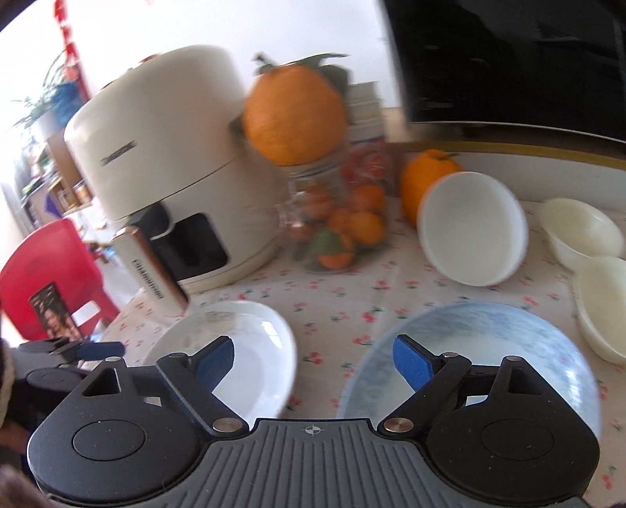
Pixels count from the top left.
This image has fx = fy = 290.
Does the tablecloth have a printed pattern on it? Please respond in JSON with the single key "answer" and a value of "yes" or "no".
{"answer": "yes"}
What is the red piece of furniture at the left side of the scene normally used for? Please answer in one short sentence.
It is normally used for sitting on.
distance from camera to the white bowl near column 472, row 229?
257 millimetres.
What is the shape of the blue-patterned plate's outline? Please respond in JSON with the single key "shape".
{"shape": "round"}
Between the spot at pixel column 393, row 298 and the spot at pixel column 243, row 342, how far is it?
154 millimetres.
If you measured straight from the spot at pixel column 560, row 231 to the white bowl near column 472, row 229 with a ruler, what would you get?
149 millimetres.
